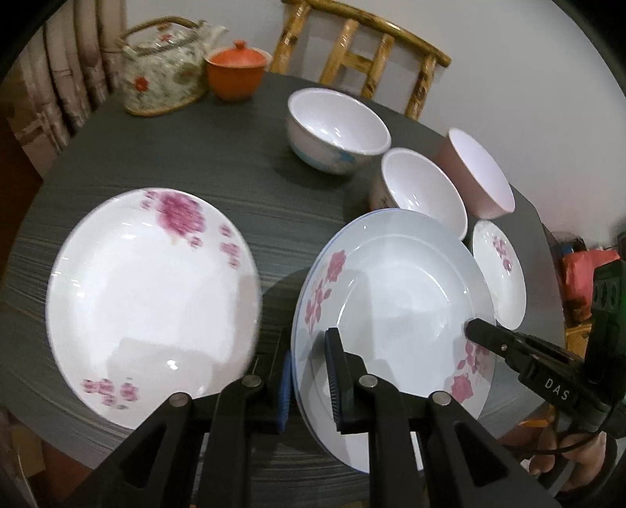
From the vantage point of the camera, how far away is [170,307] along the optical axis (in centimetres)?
15.6

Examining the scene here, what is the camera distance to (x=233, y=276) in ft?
0.559

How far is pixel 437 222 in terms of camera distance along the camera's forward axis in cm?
14.9

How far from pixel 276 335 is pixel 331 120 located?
0.248m

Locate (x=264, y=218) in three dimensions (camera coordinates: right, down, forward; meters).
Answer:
(-0.040, -0.046, 0.214)

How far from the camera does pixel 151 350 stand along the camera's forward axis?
0.465 ft

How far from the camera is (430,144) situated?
37.0 centimetres

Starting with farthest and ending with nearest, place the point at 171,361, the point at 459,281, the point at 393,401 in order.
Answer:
1. the point at 459,281
2. the point at 171,361
3. the point at 393,401

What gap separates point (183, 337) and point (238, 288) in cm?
5.6

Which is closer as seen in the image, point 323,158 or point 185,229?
point 185,229

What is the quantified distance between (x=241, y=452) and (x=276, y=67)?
55.9 cm

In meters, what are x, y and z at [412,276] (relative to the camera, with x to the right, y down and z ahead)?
(0.073, 0.006, 0.158)

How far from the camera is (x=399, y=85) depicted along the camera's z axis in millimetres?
452

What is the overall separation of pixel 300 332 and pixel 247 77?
0.300 meters

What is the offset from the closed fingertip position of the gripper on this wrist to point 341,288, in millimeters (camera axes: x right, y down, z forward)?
(19, -24, 5)

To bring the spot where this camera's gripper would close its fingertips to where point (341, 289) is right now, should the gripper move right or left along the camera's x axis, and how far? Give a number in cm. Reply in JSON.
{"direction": "right", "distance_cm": 1.9}

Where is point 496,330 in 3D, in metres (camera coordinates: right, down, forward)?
(0.143, 0.046, 0.137)

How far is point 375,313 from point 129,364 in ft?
0.598

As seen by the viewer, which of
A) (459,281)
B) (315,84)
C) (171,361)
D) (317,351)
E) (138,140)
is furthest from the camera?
(315,84)

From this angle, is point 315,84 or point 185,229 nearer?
point 185,229

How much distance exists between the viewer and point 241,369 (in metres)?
0.140

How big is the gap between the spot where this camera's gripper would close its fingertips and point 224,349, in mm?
73

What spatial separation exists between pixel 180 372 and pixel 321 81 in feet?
1.882

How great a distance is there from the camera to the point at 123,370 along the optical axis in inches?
5.05

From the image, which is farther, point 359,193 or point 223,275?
point 359,193

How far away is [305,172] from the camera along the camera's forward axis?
24.9 cm

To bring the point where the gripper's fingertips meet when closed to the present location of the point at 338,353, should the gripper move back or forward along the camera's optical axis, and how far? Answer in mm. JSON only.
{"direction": "back", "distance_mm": 38}
